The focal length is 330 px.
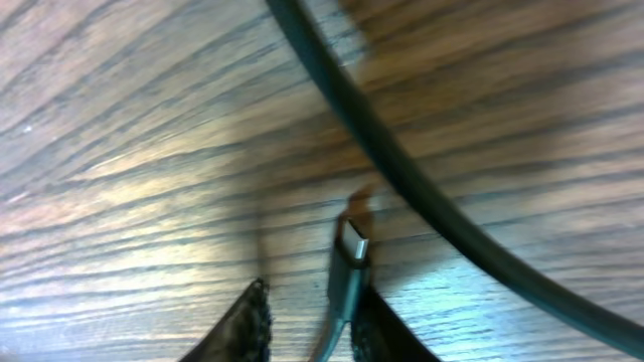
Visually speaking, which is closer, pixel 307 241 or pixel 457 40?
pixel 457 40

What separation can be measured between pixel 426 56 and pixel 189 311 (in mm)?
114

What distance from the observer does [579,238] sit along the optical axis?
0.250 ft

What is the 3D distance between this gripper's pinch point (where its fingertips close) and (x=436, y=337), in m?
0.040

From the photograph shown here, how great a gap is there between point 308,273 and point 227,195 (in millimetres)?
33

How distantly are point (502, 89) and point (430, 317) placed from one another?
0.224 feet

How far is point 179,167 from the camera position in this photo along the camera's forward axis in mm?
86

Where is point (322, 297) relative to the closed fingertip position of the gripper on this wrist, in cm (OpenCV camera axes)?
(0.1, 0.2, 0.7)

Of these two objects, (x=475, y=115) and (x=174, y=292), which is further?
(x=174, y=292)

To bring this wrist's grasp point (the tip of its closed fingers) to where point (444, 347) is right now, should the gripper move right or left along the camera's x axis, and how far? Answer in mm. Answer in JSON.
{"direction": "right", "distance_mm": 40}

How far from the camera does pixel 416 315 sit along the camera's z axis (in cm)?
9.8

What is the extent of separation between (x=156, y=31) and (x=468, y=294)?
0.332 ft

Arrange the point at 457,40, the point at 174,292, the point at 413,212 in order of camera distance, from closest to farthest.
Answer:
the point at 457,40 < the point at 413,212 < the point at 174,292

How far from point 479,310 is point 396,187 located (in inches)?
1.86

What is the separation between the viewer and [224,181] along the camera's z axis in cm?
8.6

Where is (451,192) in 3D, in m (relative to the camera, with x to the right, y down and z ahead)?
(0.031, 0.003, 0.076)

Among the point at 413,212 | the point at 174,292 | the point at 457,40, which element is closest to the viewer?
the point at 457,40

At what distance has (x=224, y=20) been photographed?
66 millimetres

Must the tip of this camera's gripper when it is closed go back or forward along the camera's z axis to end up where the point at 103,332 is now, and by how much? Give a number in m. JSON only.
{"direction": "forward", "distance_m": 0.044}

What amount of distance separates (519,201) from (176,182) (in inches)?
3.39

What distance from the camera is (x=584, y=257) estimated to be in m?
0.078

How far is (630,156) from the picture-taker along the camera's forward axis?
65 mm

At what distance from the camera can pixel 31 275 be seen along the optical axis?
12.6 centimetres

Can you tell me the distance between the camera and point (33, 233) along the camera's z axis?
11.2 cm

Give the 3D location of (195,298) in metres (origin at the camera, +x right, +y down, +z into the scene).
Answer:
(-0.043, 0.042, 0.114)

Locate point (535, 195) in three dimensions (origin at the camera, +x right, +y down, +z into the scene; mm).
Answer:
(49, 4, 73)

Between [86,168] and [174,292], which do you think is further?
[174,292]
